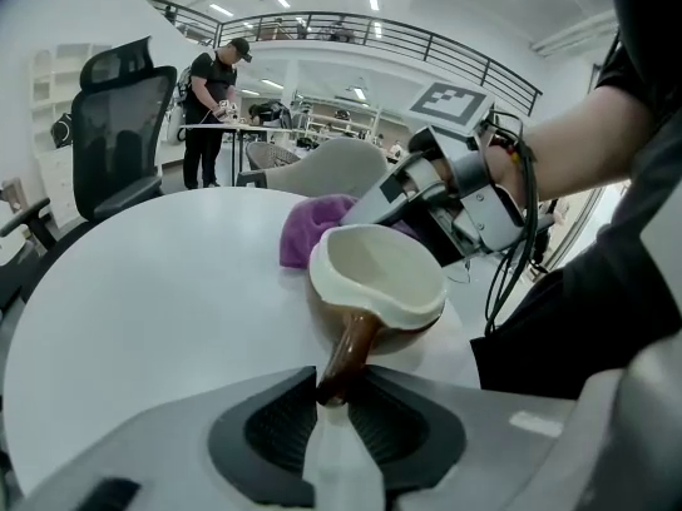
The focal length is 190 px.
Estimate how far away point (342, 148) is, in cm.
62.3
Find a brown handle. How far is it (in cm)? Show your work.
Pixel: (350, 356)
Opposite edges: (332, 352), (364, 366)
Apparent size = √((364 - 332)² + (366 - 352)²) = 35 px
Physical size ≈ 1.7 cm
Distance from the camera = focal length · physical size / apparent size = 190 · 1.7 / 35 = 9.2 cm
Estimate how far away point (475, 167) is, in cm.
9.7
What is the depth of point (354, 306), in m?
0.091
